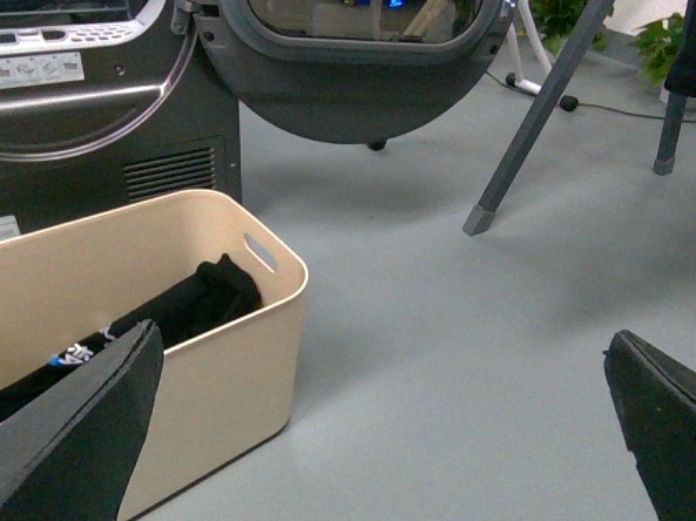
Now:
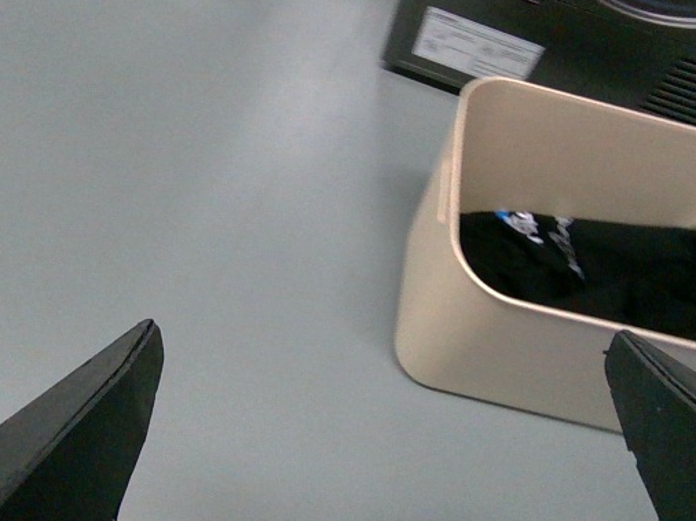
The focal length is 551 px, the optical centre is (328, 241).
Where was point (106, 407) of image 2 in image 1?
on the gripper
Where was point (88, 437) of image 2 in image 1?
on the gripper
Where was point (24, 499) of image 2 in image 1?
on the gripper
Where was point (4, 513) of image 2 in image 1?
on the gripper
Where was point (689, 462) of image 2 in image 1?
on the gripper
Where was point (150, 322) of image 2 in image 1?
on the gripper
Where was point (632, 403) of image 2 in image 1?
on the gripper
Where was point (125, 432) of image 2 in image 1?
on the gripper
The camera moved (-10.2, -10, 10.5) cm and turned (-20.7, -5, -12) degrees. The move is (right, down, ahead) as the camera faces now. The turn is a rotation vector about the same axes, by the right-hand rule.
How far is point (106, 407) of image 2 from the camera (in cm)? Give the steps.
In image 1: it moves with the camera, so can't triangulate
Estimated depth ≈ 8.0 cm
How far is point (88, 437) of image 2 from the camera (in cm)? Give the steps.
In image 1: it moves with the camera, so can't triangulate
Estimated depth ≈ 7.6 cm
